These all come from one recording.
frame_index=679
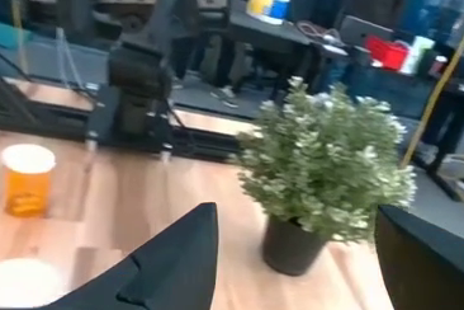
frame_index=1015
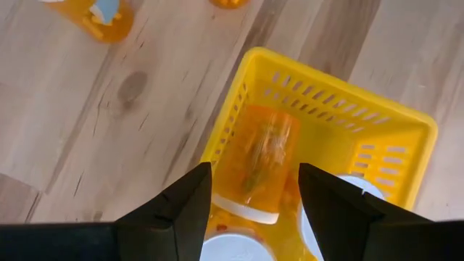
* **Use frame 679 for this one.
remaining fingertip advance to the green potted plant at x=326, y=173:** 26.9 centimeters.
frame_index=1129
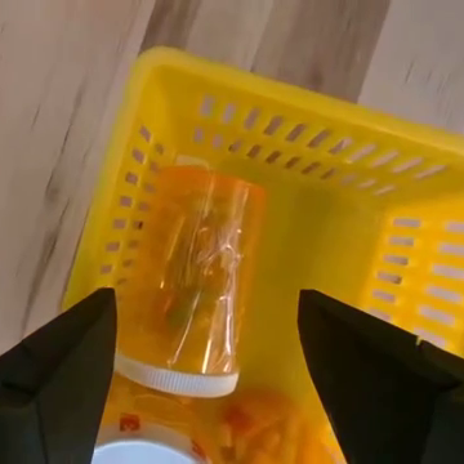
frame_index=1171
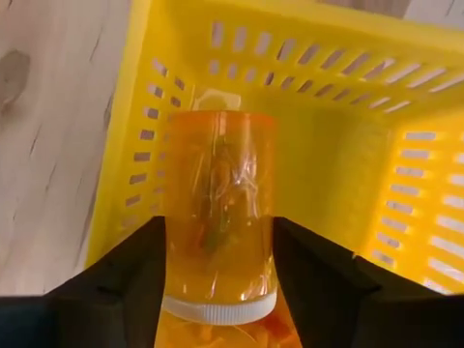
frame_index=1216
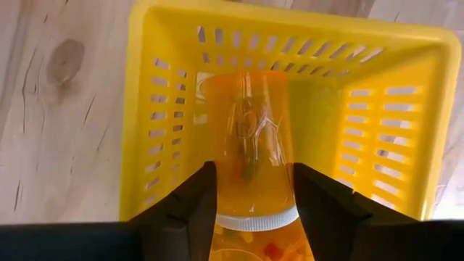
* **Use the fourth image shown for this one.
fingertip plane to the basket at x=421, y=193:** 1.5 centimeters.
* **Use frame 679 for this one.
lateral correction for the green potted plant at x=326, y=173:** Right.
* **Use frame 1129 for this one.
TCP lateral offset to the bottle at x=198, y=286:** 0.3 centimeters left.
